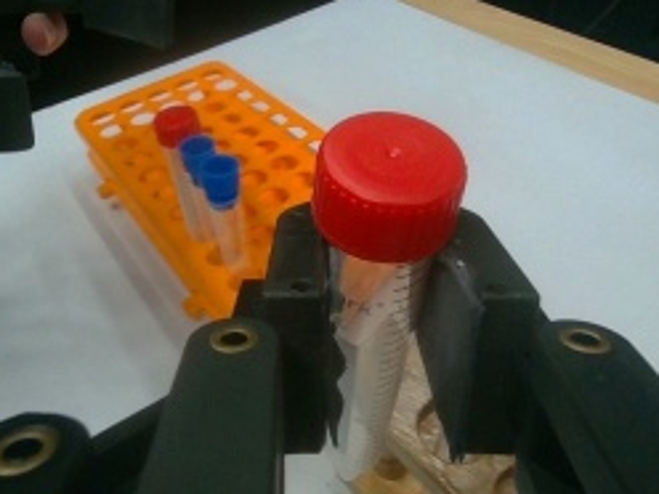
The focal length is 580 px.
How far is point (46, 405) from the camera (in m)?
0.293
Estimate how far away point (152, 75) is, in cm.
55.3
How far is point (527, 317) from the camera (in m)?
0.073
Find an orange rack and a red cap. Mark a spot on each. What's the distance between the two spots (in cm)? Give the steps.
Orange rack: at (261, 134), depth ≈ 37.8 cm
Red cap: at (391, 168), depth ≈ 6.5 cm
Offset across the image ≈ 6.8 cm
Depth offset = 37.8 - 6.5 = 31.3 cm
Straight-line distance = √(offset across the image² + depth offset²) = √(6.8² + 31.3²) = 32.0 cm
